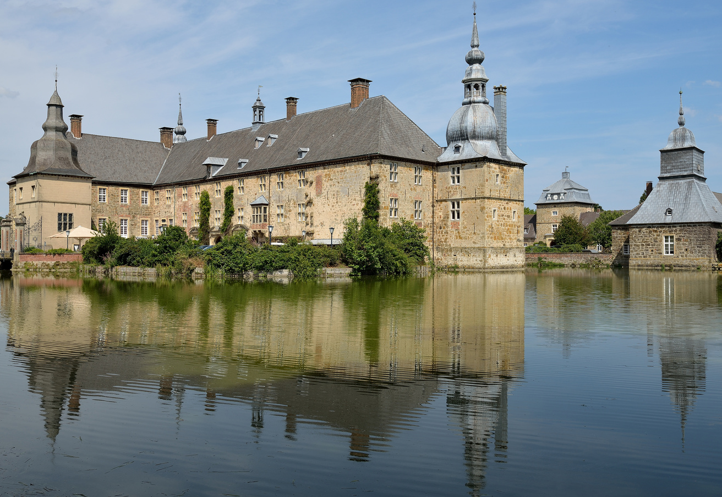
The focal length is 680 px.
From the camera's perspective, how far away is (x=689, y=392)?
8719 mm

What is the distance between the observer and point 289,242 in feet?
129

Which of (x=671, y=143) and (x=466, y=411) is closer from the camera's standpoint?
(x=466, y=411)

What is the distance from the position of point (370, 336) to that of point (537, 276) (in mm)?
28771

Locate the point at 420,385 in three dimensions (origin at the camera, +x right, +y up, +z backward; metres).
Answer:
(0.78, -1.81, -9.04)

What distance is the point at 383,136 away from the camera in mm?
43195

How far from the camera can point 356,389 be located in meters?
8.83

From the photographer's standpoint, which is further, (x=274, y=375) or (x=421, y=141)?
(x=421, y=141)

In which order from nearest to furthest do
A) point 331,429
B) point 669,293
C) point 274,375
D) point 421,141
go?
point 331,429 → point 274,375 → point 669,293 → point 421,141

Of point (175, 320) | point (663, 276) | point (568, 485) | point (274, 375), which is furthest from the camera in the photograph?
point (663, 276)

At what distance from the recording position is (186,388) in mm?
8876

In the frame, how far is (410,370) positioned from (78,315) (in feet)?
35.1

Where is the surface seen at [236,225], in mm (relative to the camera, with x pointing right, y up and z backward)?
(-9264, 1747, -50698)

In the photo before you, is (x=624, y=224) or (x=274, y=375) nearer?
(x=274, y=375)

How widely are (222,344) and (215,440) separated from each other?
223 inches

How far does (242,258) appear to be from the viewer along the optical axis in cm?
3507

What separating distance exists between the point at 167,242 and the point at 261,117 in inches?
812

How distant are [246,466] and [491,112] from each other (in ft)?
136

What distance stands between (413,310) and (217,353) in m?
7.64

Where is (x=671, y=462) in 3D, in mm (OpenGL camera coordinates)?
(2800, -1936, -6258)

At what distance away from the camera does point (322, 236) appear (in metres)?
45.2

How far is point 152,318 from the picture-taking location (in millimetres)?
16522

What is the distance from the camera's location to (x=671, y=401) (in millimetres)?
8310
